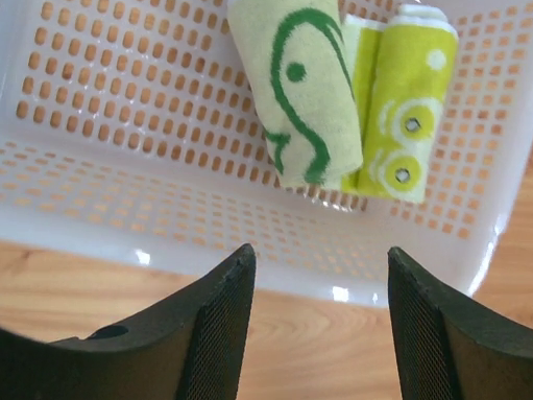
### How far do the arm's fingertips sit from the towel seen at (283,17)? Measure in millimetres.
152

### Left or right: where is the basket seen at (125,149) relative to the jaws?
left

### How far in the gripper's pointing direction does the basket lie beyond the fingertips? Measure in millimetres.
126

